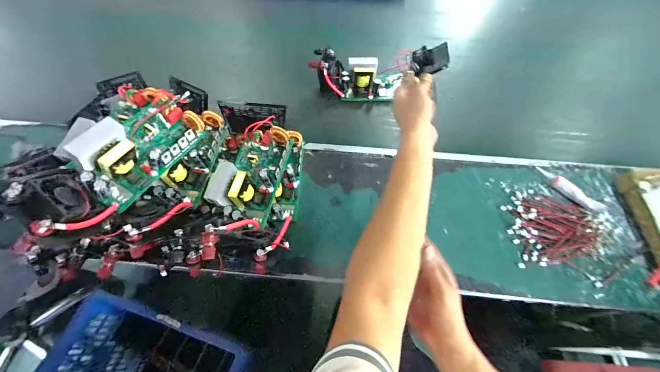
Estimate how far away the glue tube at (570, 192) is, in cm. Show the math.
Opposite edges: (534, 166), (602, 212)
Actual size ≈ 15.8 cm
Size in the image = sqrt((602 - 534)^2 + (212 - 166)^2) = 82 px
Focal length ≈ 280 px
Distance = focal length * actual size / size in the image = 280 * 15.8 / 82 = 54.0 cm
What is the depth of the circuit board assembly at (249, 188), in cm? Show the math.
Opposite edges: (282, 104), (258, 271)
Actual size ≈ 31.7 cm
Size in the image = sqrt((282 - 258)^2 + (271 - 104)^2) = 169 px
Distance = focal length * actual size / size in the image = 280 * 31.7 / 169 = 52.5 cm
